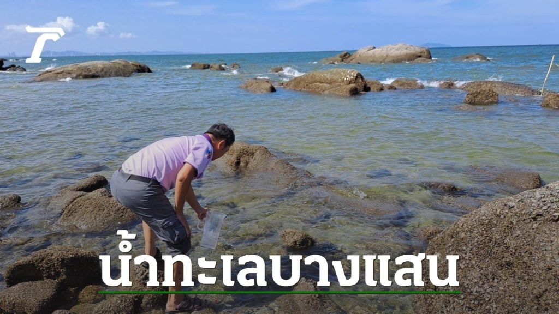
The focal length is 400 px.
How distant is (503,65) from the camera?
36062 millimetres

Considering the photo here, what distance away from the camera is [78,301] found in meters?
3.67

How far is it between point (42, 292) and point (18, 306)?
0.66 ft

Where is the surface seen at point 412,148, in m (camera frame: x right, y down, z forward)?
(2.95, -0.19, 8.88)

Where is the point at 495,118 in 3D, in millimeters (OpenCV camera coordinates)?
(6532, -1161, 12070)

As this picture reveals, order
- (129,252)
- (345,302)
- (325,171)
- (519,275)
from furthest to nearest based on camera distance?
1. (325,171)
2. (129,252)
3. (345,302)
4. (519,275)

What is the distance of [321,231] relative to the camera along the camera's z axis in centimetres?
507

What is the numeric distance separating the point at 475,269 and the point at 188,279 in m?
2.53

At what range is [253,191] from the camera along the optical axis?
6453 mm

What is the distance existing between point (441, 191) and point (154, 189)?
15.4 ft

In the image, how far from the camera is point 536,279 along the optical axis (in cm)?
301

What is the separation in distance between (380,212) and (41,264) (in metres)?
4.06

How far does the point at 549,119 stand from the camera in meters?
11.5

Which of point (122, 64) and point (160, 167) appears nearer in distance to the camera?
point (160, 167)

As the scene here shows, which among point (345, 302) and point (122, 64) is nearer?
point (345, 302)

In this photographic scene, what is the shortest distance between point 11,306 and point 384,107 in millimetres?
13375

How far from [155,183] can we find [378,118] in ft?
33.6

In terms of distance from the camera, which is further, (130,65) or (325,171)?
(130,65)

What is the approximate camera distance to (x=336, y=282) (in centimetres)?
399

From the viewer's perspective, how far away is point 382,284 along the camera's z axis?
3.93 meters

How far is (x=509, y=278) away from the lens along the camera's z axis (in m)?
3.10

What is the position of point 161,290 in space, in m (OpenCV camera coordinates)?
(-1.10, 1.25, 3.73)

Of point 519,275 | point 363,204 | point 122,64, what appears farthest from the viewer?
point 122,64
